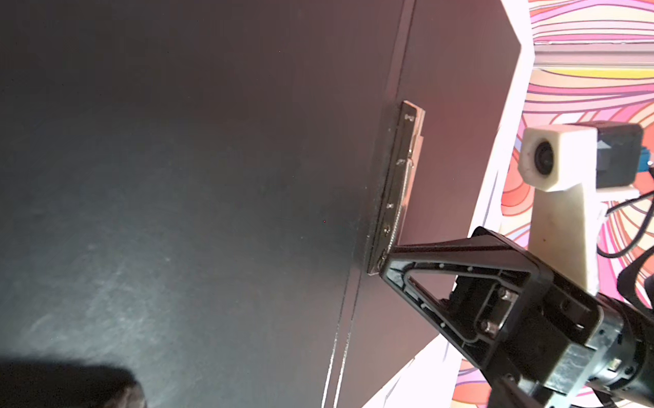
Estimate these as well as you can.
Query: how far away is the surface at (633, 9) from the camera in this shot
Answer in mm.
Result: 530 mm
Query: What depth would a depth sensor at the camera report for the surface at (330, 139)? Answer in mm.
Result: 143 mm
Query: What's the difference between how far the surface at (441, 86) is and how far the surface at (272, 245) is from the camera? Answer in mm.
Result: 121 mm
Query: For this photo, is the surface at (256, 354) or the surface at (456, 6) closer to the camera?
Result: The surface at (256, 354)
